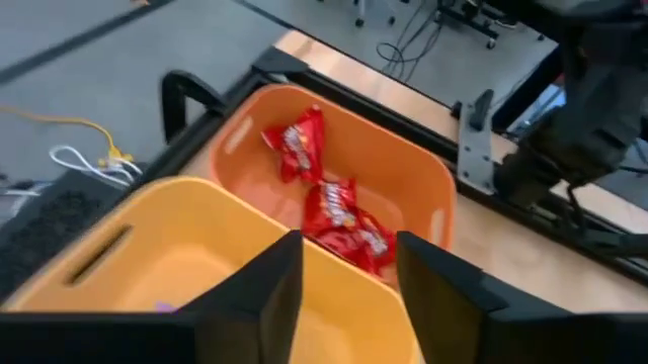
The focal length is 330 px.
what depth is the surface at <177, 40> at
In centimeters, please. 181.7
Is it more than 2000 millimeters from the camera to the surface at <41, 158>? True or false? false
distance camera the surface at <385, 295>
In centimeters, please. 22.3
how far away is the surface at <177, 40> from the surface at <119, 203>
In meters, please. 1.882
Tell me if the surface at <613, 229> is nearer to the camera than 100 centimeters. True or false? true
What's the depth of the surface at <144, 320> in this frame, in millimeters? 35
